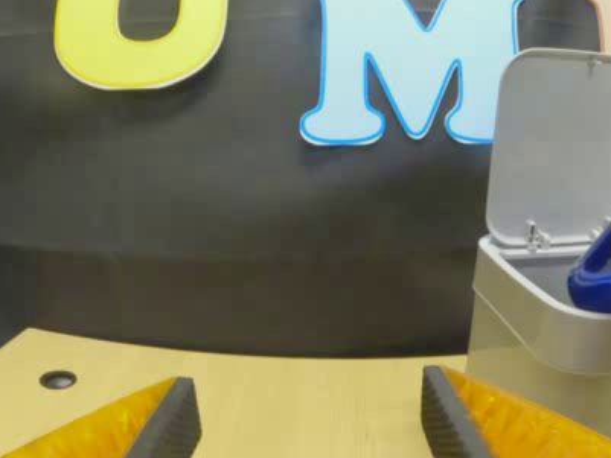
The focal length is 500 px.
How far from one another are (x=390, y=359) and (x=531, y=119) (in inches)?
21.48

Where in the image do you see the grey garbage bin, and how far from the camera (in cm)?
[549,353], 30.2 cm

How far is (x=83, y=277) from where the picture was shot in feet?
2.696

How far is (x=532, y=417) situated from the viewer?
0.120 meters

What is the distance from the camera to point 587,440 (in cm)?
10.2

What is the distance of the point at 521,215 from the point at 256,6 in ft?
1.830

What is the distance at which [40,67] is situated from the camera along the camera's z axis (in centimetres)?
73.3

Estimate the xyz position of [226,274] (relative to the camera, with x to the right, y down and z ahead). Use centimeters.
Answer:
(-13.2, 8.9, 80.8)

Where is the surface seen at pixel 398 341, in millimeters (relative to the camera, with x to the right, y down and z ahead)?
(163, 229, 834)

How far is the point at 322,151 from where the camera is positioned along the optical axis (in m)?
0.760

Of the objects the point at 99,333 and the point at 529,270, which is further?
the point at 99,333

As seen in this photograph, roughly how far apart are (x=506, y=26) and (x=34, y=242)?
95.6 cm

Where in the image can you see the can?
[602,279]

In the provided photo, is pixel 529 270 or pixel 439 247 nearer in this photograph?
pixel 529 270

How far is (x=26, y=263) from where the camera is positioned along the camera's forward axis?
81.9cm

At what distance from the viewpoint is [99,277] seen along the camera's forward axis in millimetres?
821

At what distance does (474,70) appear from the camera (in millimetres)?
735

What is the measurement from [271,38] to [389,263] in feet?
1.512
